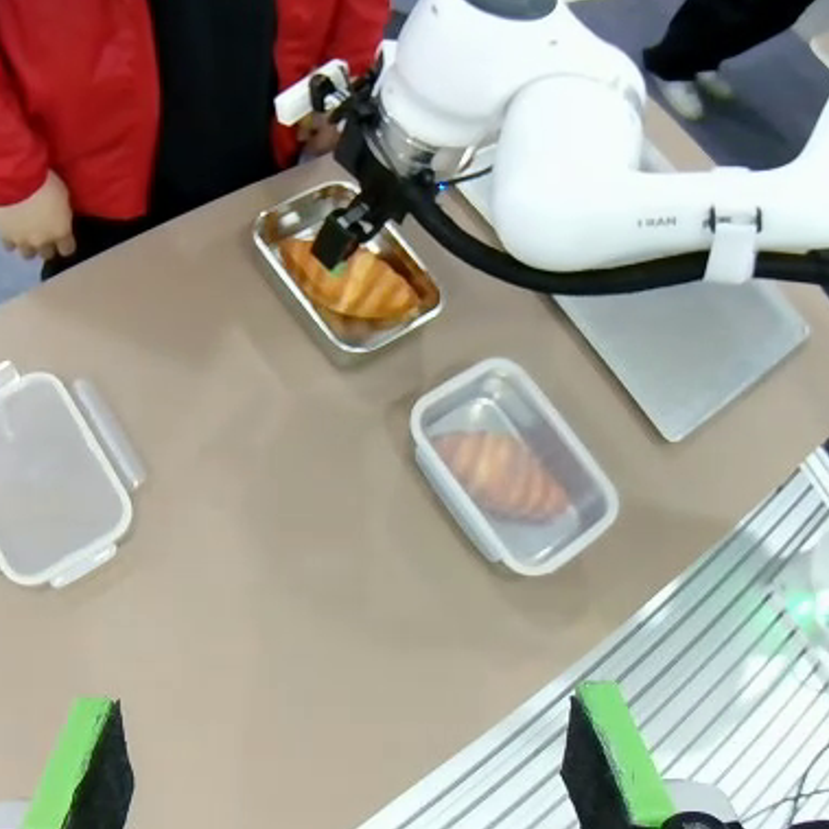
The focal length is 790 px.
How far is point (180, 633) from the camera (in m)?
0.66
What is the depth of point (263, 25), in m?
0.67
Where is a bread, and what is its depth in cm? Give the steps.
Location: (501, 473)
Edge pixels: (460, 434), (545, 519)
Size in pixels = √((545 − 460)² + (519 − 434)²) = 120 px
Actual size ≈ 11.5 cm
Depth = focal length × actual size / size in pixels = 790 × 11.5 / 120 = 75.7 cm
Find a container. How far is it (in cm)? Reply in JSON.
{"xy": [491, 397], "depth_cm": 75.9}
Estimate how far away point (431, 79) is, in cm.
48.9
